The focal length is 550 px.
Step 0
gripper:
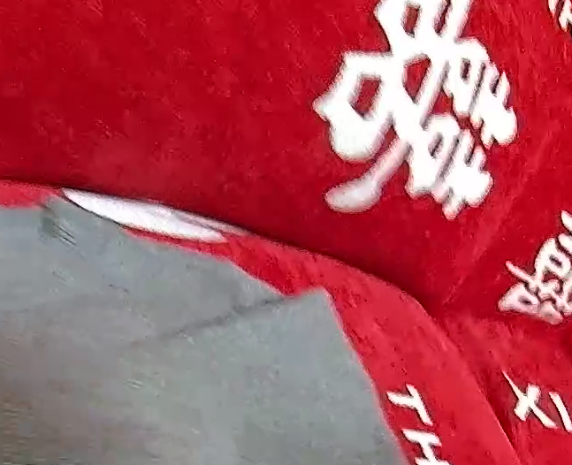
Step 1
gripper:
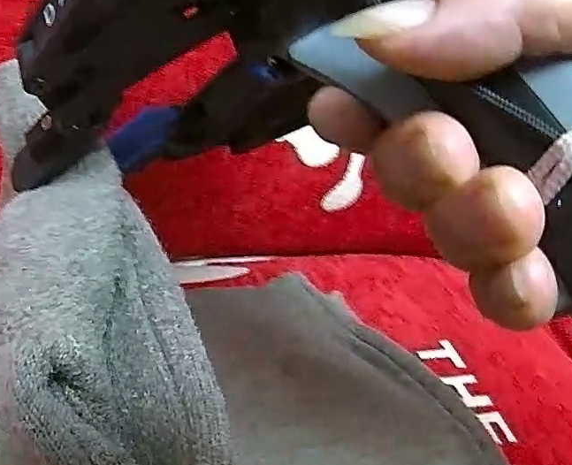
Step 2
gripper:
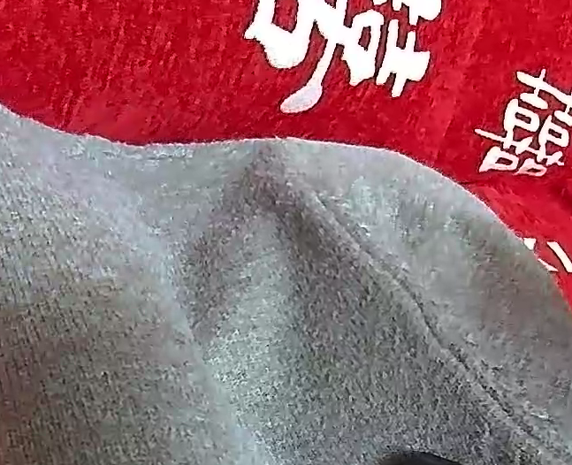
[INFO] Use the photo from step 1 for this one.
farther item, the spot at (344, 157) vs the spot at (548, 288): spot at (344, 157)
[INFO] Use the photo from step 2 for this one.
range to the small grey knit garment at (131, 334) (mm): 98
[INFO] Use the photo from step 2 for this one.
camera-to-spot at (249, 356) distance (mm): 135
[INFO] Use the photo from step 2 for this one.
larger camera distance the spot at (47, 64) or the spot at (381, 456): spot at (47, 64)
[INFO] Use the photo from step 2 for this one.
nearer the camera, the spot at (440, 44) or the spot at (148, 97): spot at (148, 97)
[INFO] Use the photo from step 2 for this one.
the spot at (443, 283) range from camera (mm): 144
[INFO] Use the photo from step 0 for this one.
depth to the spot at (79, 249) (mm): 257
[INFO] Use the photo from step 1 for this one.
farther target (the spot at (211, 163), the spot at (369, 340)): spot at (211, 163)
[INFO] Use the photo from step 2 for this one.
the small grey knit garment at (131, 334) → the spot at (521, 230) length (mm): 579
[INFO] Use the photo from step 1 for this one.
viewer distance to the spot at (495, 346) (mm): 392
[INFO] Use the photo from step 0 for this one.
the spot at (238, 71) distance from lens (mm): 295
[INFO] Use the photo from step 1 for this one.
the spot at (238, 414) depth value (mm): 255
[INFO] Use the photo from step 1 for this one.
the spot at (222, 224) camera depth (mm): 405
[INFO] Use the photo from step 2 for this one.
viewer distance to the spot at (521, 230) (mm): 591
